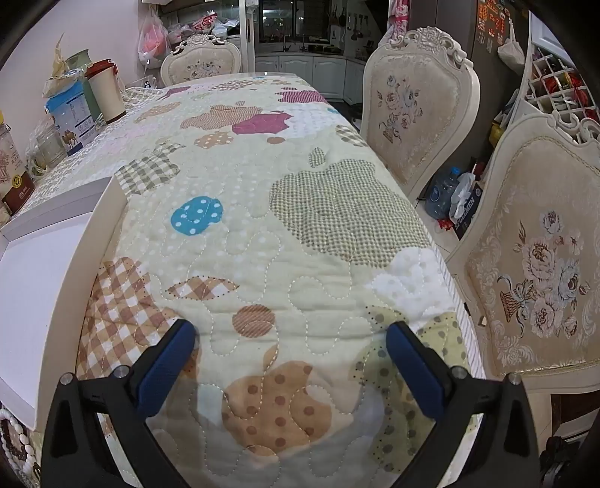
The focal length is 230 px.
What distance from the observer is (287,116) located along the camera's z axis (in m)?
0.28

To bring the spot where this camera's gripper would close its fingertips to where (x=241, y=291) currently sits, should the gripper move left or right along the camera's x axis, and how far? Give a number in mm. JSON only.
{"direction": "left", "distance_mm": 27}

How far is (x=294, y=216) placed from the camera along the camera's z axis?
0.515 ft

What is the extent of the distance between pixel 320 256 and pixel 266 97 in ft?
1.20

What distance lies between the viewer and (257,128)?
0.25 metres

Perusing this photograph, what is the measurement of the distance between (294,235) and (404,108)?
610 millimetres

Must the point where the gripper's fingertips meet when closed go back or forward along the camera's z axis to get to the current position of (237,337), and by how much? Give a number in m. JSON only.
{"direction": "back", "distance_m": 0.021}

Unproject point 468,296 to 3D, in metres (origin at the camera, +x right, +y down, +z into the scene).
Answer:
(0.413, 0.092, 0.404)

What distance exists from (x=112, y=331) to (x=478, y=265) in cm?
58.2

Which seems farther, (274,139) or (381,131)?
(381,131)

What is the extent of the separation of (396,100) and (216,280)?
69.3 cm

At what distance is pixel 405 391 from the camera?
0.09 m

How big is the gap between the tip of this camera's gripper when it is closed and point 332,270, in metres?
0.04

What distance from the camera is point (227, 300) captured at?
120 millimetres

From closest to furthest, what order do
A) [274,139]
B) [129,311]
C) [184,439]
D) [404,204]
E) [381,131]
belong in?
[184,439], [129,311], [404,204], [274,139], [381,131]

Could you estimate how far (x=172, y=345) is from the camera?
0.08 metres

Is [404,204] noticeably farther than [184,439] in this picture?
Yes

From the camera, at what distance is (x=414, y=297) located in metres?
0.12

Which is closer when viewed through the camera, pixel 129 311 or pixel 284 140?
pixel 129 311

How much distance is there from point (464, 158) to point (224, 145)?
60.02 inches

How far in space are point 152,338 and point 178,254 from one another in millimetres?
57

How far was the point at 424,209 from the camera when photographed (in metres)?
1.35

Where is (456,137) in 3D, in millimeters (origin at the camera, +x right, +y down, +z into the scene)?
(362, -260, 349)

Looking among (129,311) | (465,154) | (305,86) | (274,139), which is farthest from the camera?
(465,154)

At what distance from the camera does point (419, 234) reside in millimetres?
147

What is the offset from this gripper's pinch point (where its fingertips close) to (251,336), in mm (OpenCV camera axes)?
(-20, 3, -21)

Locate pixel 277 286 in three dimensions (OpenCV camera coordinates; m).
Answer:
(-0.006, 0.016, 0.125)
